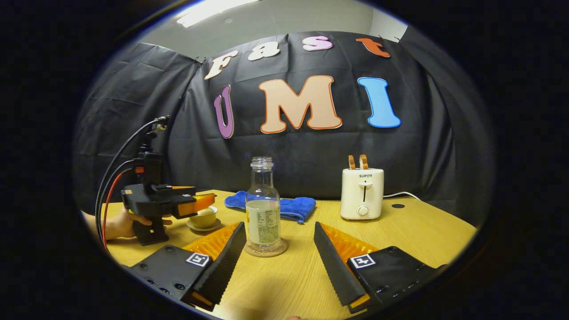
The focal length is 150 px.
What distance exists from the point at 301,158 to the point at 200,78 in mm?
1088

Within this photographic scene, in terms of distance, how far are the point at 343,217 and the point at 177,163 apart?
103.0 cm

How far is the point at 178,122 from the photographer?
0.818m

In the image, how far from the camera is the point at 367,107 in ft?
1.628

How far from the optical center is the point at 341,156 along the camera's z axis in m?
0.548

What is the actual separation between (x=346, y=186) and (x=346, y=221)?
12.0cm

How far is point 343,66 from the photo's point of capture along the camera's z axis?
502mm

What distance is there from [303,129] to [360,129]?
9.63 inches

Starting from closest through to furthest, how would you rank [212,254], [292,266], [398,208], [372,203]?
[212,254], [292,266], [372,203], [398,208]

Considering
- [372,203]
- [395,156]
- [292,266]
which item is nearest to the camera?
[292,266]

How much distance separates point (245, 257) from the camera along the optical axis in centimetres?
20.3

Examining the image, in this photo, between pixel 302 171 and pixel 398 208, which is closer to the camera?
pixel 398 208

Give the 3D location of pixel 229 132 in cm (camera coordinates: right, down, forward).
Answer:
(-28.9, -18.2, 66.0)

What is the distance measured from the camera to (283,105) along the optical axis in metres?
0.578

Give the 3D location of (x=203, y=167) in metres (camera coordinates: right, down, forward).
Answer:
(-0.498, 0.022, 0.753)

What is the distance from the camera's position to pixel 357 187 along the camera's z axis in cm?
34.3

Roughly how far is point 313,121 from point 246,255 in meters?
0.566

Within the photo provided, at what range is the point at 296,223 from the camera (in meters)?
0.373

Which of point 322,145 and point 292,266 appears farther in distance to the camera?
point 322,145

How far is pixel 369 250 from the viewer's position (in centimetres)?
7.6

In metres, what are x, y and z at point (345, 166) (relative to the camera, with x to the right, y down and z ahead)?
(0.248, 0.011, 0.548)

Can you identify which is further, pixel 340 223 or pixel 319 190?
pixel 319 190

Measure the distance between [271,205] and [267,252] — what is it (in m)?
0.117
